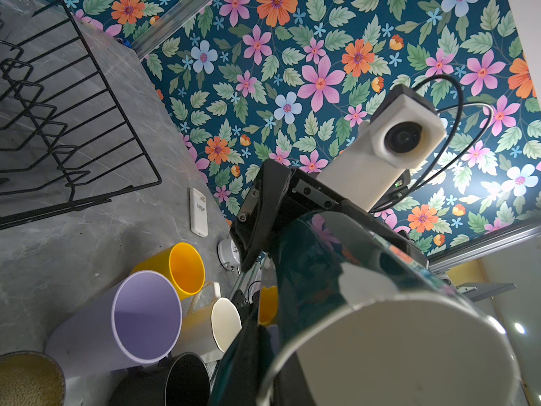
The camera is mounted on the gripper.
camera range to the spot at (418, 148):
142 mm
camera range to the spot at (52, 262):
286 mm
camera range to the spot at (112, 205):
399 mm
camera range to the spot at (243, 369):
66 mm
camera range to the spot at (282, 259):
110 mm
